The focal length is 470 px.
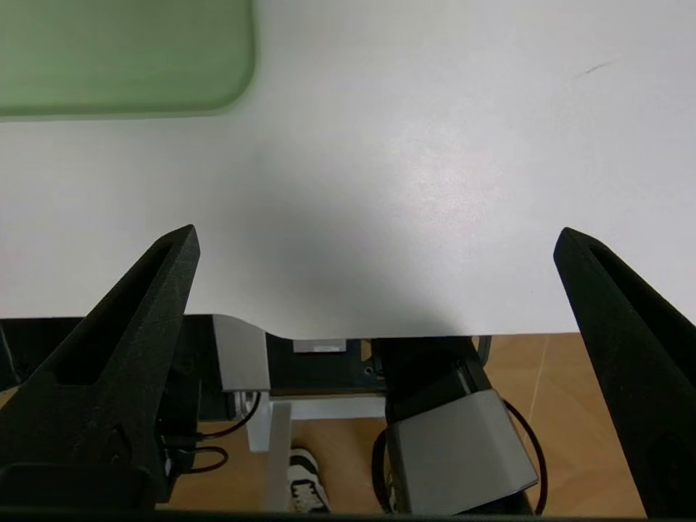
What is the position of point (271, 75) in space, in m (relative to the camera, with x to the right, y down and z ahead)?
(-0.046, -0.111, 0.281)

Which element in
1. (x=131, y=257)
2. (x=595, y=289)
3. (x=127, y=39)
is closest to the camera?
(x=595, y=289)

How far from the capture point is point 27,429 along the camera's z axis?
6.3 centimetres

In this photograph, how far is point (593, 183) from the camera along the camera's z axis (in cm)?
31.6

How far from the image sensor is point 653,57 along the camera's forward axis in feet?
0.939

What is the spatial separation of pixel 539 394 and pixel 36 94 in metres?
1.336

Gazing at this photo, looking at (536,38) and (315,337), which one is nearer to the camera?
(536,38)

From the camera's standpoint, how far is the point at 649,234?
0.333 m

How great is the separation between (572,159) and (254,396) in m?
0.383

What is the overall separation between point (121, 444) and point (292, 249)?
0.256 meters

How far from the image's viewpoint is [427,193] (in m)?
0.314

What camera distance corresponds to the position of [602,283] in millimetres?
97

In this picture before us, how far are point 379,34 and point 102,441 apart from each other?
266 mm

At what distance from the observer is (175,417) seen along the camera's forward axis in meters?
0.519

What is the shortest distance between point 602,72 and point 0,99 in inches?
14.38

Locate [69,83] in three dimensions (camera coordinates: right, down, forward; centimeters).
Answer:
(-16.7, -10.6, 27.5)

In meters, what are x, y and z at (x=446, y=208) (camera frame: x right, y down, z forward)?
(0.066, -0.035, 0.318)

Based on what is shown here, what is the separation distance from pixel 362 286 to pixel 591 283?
0.242m

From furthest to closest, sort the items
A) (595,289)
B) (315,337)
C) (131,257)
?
(315,337), (131,257), (595,289)

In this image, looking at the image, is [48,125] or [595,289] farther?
[48,125]

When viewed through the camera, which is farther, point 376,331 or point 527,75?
point 376,331

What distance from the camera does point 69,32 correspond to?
0.265 metres

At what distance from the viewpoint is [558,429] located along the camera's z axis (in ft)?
4.474
